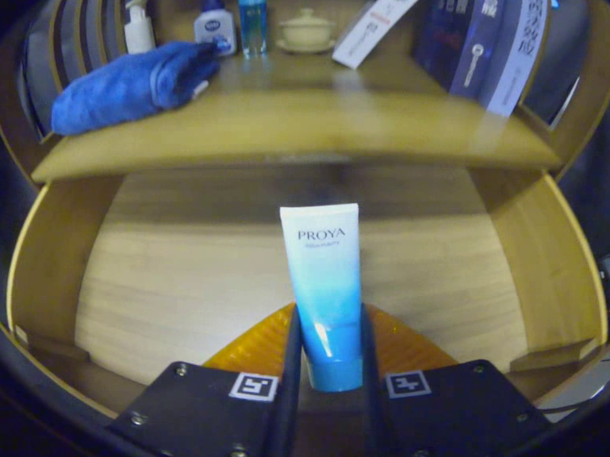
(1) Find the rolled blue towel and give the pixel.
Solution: (132,88)
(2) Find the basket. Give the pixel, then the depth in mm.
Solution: This photo doesn't show any basket.
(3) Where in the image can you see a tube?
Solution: (322,273)
